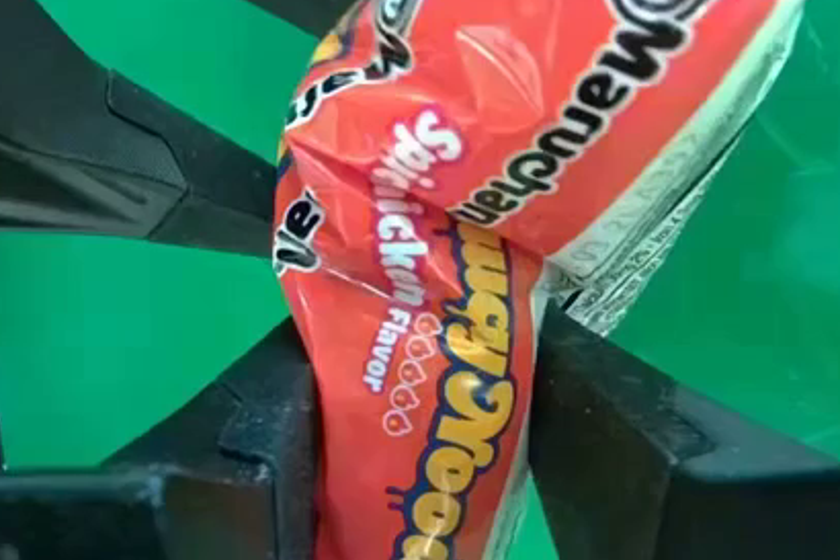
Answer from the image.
- Give me the in-plane correction for aiming the gripper at the red Maruchan noodle packet located at [546, 70]. Give it in meters. Round it. Answer in JSON. Positive means right and down.
- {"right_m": 0.01, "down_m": -0.05}
